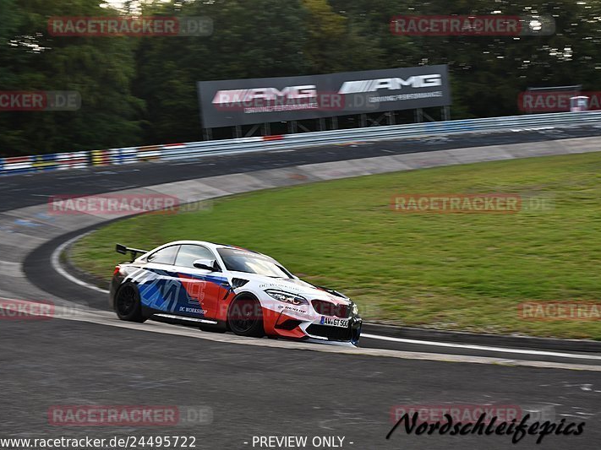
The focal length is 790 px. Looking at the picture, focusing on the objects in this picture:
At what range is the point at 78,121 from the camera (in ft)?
159

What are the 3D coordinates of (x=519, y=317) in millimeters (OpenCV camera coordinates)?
(3342, 1407, 12087)

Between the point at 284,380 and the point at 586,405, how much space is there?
2658 mm

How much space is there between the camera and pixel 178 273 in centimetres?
1143

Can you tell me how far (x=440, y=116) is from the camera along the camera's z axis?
5409 centimetres

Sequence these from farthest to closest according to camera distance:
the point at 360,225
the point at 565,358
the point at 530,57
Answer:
the point at 530,57
the point at 360,225
the point at 565,358

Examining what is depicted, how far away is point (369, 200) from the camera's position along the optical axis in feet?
84.9

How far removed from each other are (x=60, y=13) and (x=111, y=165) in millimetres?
16529

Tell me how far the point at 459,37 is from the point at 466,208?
42245mm

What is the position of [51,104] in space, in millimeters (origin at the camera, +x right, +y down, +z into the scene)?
(-14684, -7142, 46711)

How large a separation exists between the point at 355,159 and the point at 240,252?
24.9 meters

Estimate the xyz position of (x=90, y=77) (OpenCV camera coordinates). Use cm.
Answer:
(-1307, -918, 4909)

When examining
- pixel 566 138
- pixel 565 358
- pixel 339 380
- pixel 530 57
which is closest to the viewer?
pixel 339 380

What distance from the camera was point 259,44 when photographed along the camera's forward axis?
53.6 metres

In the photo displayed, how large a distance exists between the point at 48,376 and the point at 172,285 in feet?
13.3

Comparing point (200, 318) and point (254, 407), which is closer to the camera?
point (254, 407)

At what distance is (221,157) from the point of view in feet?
125

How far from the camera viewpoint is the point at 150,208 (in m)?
27.7

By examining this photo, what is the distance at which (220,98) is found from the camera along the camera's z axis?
41895 mm

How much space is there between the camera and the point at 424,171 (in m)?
33.1

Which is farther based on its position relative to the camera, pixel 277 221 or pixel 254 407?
pixel 277 221

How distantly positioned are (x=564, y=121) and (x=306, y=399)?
40355mm
